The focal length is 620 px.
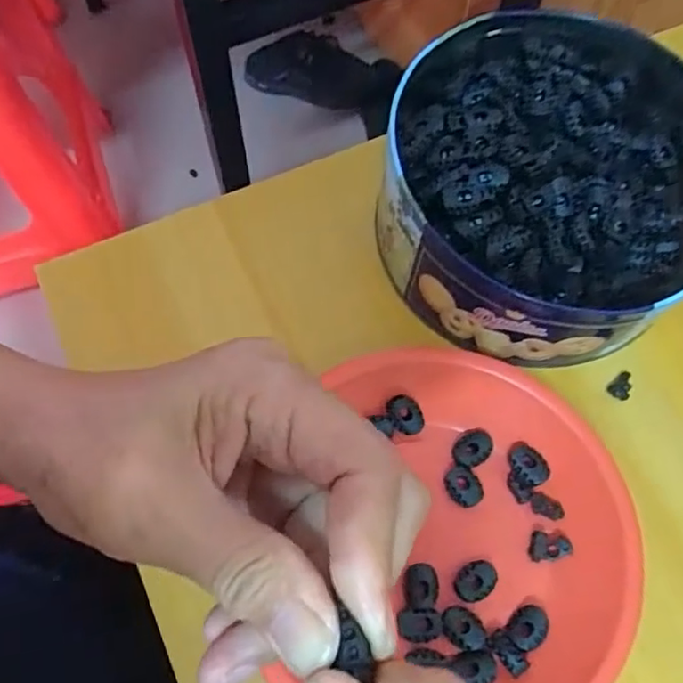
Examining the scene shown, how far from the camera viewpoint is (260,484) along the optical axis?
18.8 centimetres

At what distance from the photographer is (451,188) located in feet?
1.100

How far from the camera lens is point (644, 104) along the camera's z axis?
0.391 m

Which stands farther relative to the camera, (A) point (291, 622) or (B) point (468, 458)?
(B) point (468, 458)

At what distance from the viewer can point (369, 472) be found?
149 millimetres

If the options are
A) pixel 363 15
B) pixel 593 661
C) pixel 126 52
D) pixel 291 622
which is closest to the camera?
pixel 291 622

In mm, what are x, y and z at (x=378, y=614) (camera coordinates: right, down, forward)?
(9, 66, 146)

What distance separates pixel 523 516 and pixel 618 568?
0.166 ft

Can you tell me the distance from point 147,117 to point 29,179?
0.369 metres

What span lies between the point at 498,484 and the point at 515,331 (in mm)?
83

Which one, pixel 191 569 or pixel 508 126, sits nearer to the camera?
pixel 191 569

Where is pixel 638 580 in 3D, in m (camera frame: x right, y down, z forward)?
(0.145, 0.116, 0.296)

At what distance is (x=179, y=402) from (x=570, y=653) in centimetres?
23.6

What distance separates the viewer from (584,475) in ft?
1.053

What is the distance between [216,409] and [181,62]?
4.656ft

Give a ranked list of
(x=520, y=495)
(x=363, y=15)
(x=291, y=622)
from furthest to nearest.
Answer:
(x=363, y=15) → (x=520, y=495) → (x=291, y=622)

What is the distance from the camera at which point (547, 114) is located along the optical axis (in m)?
0.364

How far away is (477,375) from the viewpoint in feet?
1.098

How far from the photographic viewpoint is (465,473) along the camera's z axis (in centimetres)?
32.4

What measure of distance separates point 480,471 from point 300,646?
205mm

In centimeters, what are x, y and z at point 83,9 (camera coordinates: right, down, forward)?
(-54.0, -69.2, 133.6)

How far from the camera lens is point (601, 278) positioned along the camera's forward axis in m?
0.333
